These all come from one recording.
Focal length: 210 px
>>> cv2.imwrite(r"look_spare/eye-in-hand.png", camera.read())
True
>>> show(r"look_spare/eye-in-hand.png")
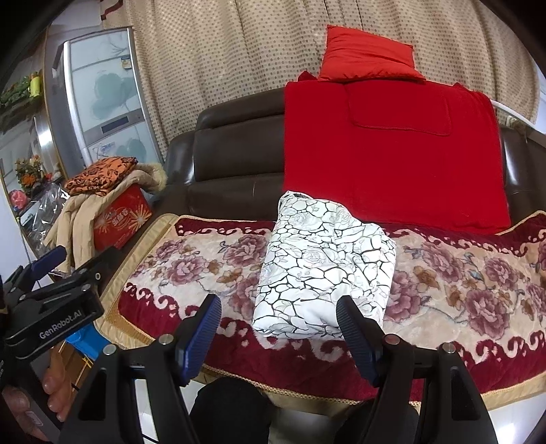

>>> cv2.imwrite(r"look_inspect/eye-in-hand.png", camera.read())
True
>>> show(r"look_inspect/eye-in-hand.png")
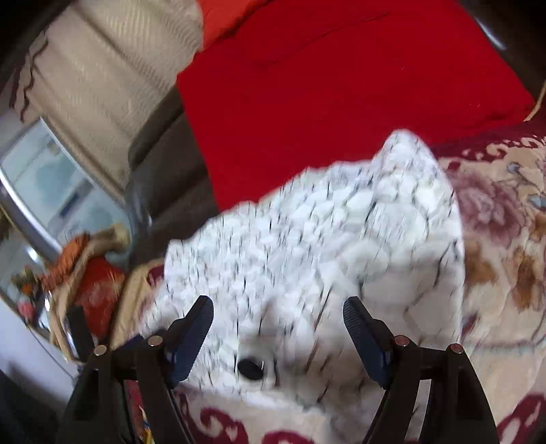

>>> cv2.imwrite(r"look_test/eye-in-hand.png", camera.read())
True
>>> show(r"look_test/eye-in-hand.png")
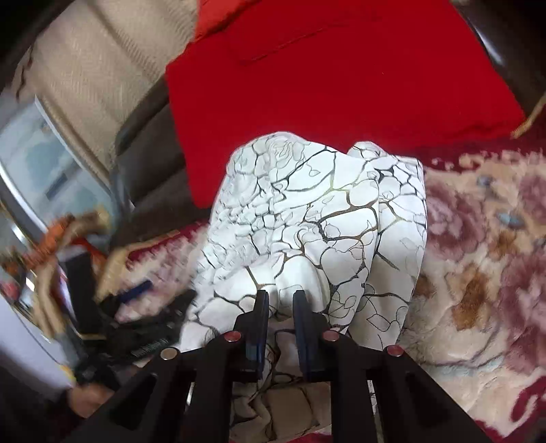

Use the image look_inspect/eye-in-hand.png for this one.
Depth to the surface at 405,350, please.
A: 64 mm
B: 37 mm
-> A: 64 mm
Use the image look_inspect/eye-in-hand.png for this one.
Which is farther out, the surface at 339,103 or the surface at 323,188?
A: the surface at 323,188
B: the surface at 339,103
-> B: the surface at 339,103
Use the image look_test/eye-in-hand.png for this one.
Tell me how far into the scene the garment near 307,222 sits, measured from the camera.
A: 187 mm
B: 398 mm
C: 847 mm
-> A: 187 mm
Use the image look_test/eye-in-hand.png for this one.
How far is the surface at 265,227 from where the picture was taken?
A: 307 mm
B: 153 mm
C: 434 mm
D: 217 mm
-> D: 217 mm
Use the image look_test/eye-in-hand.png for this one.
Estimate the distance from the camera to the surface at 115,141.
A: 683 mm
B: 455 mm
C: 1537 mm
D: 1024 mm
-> A: 683 mm
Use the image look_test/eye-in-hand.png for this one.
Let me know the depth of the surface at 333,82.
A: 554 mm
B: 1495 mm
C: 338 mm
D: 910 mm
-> C: 338 mm
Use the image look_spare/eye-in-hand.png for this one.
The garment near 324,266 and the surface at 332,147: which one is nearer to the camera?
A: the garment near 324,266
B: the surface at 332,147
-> A: the garment near 324,266
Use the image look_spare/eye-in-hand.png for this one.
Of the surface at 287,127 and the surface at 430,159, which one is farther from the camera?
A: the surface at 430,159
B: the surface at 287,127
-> B: the surface at 287,127
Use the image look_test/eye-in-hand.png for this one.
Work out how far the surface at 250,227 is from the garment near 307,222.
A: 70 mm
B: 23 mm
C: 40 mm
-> A: 70 mm
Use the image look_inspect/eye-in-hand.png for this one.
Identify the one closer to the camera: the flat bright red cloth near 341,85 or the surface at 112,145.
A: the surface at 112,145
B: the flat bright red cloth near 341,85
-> B: the flat bright red cloth near 341,85
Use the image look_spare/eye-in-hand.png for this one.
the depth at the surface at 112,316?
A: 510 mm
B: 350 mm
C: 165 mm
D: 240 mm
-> A: 510 mm
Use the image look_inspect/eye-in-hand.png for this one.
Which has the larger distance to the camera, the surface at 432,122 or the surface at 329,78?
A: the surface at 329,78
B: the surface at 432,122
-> A: the surface at 329,78
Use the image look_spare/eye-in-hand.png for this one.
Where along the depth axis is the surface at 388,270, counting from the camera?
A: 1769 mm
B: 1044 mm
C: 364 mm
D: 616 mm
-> C: 364 mm
